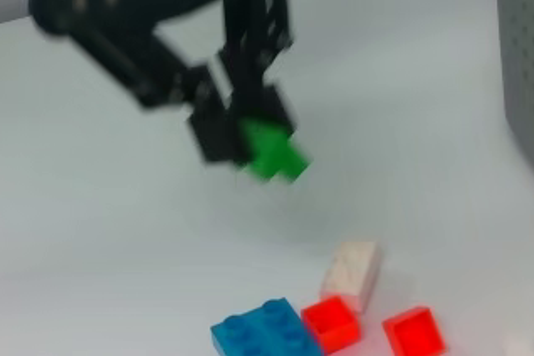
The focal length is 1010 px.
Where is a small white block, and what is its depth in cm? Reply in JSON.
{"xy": [353, 271], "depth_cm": 38.9}
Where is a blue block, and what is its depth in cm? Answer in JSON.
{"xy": [267, 346], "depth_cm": 36.6}
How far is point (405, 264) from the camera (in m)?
0.402
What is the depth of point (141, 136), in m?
0.518
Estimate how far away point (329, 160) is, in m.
0.469
